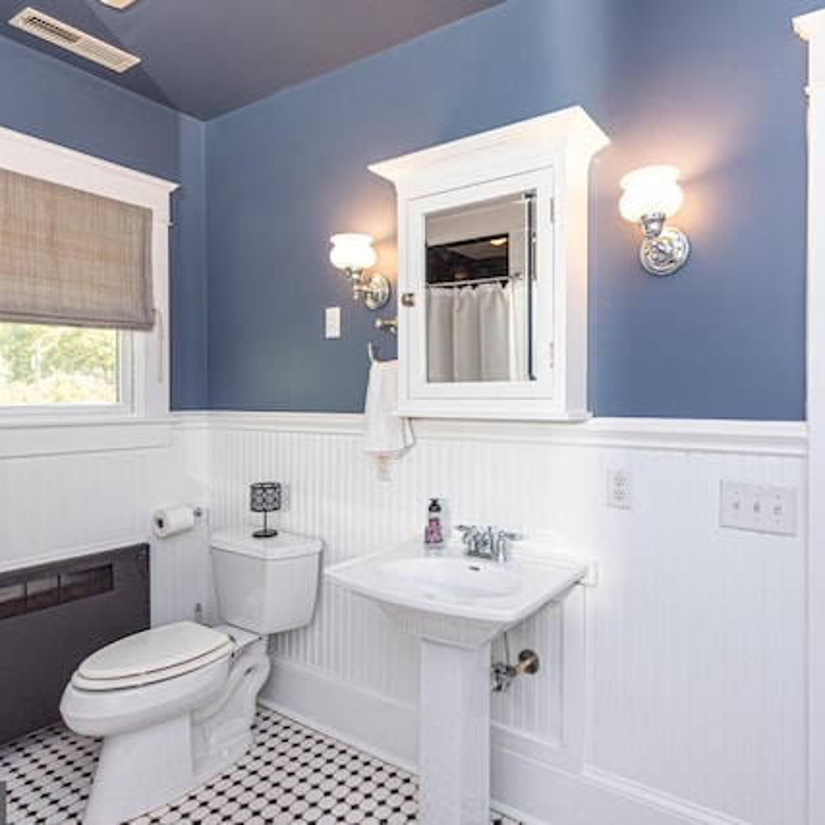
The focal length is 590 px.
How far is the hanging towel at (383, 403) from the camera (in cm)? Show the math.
Endpoints: (385, 361), (390, 457)
Actual size ≈ 34.0 cm
Apparent size = √((390 - 385)² + (457 - 361)²) = 96 px
Distance = focal length × actual size / apparent size = 590 × 34.0 / 96 = 209.0 cm
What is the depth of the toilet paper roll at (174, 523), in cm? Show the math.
Endpoints: (152, 526), (197, 515)
Actual size ≈ 19.7 cm
Apparent size = √((197 - 152)² + (526 - 515)²) = 46 px
Distance = focal length × actual size / apparent size = 590 × 19.7 / 46 = 252.7 cm
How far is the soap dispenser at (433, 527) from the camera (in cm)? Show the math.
Endpoints: (434, 497), (434, 550)
Actual size ≈ 17.4 cm
Apparent size = 550 - 497 = 53 px
Distance = focal length × actual size / apparent size = 590 × 17.4 / 53 = 193.7 cm
